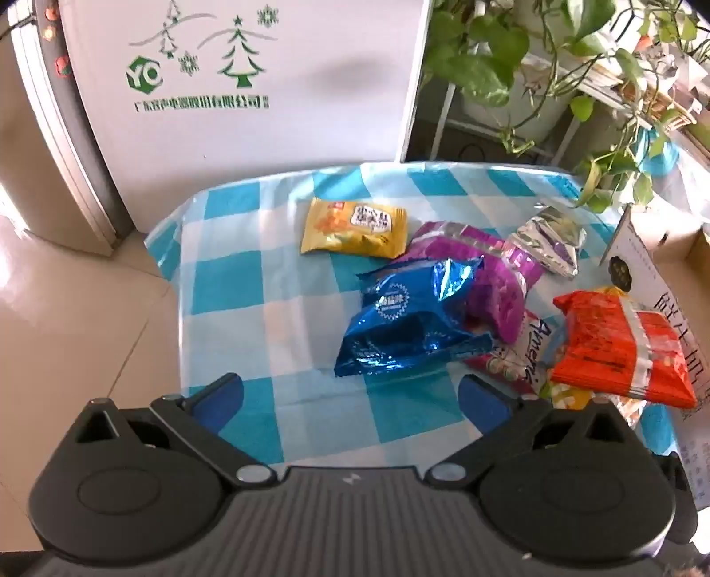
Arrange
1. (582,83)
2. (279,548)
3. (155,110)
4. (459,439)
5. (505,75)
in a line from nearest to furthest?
(279,548), (459,439), (505,75), (582,83), (155,110)

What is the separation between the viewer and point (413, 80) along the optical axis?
268mm

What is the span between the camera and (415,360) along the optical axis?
0.580ft

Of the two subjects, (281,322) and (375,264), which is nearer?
(281,322)

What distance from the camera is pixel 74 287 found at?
549 mm

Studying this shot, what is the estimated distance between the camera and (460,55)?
0.657 ft

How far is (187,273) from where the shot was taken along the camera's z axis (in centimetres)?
24.4

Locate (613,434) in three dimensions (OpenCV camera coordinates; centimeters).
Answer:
(7.2, 3.7, 6.4)

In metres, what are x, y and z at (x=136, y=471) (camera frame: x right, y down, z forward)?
(-0.045, 0.036, 0.051)

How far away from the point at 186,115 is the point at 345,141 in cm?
21.7

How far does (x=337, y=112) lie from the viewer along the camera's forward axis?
0.32 metres

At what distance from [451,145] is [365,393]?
748 millimetres

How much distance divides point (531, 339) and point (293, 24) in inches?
13.60

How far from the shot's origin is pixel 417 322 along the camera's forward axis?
0.557ft

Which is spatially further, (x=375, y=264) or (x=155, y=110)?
(x=155, y=110)

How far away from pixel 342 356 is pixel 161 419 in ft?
0.41

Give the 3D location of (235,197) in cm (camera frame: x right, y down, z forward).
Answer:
(-11.5, -10.2, 30.6)

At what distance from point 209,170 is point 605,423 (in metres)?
0.50

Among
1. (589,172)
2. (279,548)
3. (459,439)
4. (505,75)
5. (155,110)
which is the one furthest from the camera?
(155,110)

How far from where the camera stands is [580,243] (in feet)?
0.88

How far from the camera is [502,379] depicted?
195mm

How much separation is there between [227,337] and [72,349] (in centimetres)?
54.4

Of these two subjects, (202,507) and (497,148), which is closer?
(202,507)
